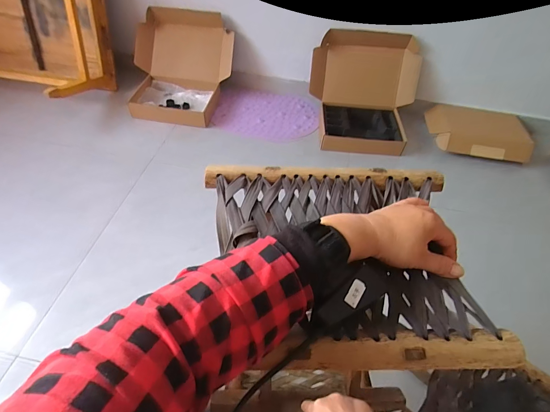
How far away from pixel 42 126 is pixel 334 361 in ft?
5.314

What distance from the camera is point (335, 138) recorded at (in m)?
1.425

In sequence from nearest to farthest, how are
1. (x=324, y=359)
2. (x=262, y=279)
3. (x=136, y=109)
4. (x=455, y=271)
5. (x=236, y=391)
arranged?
1. (x=262, y=279)
2. (x=324, y=359)
3. (x=455, y=271)
4. (x=236, y=391)
5. (x=136, y=109)

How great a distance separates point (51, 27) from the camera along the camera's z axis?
4.931ft

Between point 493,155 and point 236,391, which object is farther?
point 493,155

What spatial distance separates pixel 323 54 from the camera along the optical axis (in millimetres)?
1506

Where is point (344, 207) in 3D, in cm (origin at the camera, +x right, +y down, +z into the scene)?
(8.6, 0.1, 39.5)

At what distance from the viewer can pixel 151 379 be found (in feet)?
0.615

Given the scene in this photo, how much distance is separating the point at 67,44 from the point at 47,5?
0.166 meters

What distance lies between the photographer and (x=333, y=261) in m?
0.289

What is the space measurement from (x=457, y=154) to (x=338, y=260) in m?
1.576

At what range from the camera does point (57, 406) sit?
6.24 inches

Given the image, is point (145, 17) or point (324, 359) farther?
point (145, 17)

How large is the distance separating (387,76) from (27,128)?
1.659 m

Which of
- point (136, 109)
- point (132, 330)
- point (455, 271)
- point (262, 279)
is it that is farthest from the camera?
point (136, 109)

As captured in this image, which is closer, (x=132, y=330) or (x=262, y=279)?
(x=132, y=330)

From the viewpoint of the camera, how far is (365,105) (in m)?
1.605

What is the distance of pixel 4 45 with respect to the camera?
172.3 centimetres

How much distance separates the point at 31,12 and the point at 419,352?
2.008 m

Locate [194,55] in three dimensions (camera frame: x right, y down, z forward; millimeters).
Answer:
(-401, -749, 1600)

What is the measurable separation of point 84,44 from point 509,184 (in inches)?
81.82

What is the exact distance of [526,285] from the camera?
4.552ft

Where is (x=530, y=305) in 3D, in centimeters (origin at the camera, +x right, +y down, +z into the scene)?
(108.2, 42.1, 136.4)
